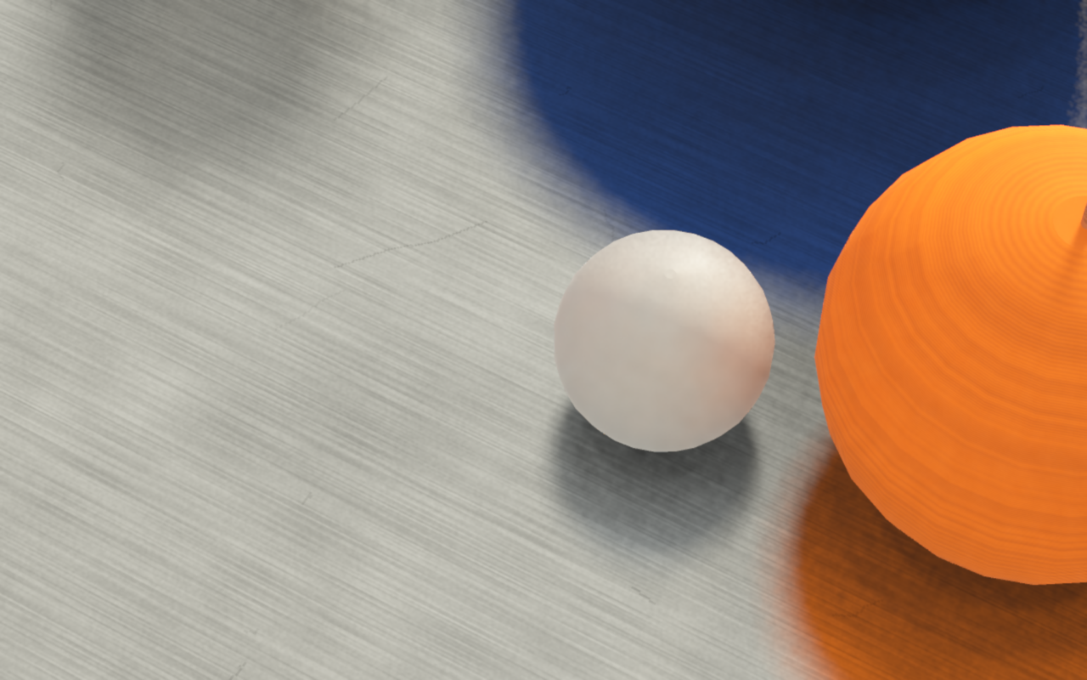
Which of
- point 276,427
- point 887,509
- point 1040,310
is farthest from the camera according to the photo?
point 276,427

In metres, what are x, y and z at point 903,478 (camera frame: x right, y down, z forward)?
(0.059, 0.023, 0.420)

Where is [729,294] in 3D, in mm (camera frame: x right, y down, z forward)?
(33, -8, 445)

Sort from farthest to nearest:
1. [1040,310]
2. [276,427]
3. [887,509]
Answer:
1. [276,427]
2. [887,509]
3. [1040,310]

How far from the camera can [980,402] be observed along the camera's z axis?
405mm

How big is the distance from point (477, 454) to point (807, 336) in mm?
68

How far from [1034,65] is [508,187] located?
11.4 centimetres

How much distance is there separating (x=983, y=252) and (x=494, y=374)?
10.8 cm

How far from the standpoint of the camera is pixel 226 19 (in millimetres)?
530

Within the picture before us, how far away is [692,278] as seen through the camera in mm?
444

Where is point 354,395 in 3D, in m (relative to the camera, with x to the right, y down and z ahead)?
(-0.035, 0.010, 0.476)

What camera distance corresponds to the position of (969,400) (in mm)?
406

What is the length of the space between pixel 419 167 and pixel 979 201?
5.25 inches

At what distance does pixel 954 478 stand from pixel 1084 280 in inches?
1.49

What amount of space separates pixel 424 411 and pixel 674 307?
59 millimetres

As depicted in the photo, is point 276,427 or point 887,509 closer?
point 887,509

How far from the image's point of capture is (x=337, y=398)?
475mm

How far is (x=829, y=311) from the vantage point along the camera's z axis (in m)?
0.433

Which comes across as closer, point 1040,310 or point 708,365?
point 1040,310

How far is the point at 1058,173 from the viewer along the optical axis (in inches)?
16.43

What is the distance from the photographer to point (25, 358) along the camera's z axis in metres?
0.479

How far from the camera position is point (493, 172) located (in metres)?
0.508

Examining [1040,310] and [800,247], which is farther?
[800,247]
